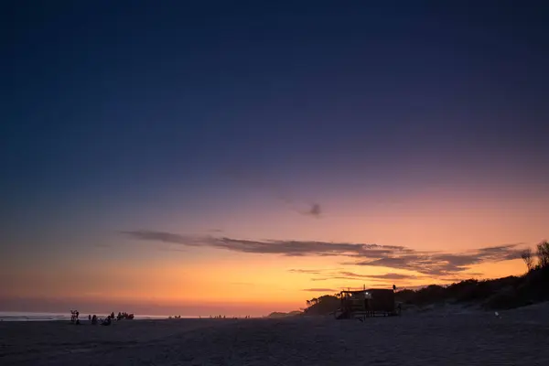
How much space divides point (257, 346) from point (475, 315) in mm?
17276

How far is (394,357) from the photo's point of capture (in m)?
17.1

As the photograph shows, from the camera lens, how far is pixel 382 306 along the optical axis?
38.3 metres

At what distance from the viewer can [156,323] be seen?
61031 millimetres

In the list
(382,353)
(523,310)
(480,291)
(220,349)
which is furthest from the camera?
(480,291)

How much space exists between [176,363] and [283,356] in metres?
4.97

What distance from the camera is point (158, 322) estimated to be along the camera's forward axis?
208ft

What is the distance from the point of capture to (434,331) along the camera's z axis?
22703mm

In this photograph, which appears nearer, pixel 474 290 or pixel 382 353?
pixel 382 353

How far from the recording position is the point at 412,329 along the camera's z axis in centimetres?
2423

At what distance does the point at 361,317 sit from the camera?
1501 inches

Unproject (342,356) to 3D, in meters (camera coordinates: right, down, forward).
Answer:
(2.86, 7.29, 18.47)

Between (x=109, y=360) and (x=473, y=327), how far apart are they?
1923 cm

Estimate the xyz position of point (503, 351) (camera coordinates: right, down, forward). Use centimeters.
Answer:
(841, 619, 1612)

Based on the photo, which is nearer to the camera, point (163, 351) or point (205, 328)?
point (163, 351)

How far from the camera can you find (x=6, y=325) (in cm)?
4953

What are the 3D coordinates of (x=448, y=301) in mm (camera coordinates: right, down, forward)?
(17710, 12039, 44656)

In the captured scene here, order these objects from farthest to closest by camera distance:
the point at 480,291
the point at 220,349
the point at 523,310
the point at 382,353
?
1. the point at 480,291
2. the point at 523,310
3. the point at 220,349
4. the point at 382,353

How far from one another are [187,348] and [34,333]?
25.6 metres

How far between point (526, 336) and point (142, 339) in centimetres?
3014

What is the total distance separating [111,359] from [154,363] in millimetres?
4344

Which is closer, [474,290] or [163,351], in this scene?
[163,351]

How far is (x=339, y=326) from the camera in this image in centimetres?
2925
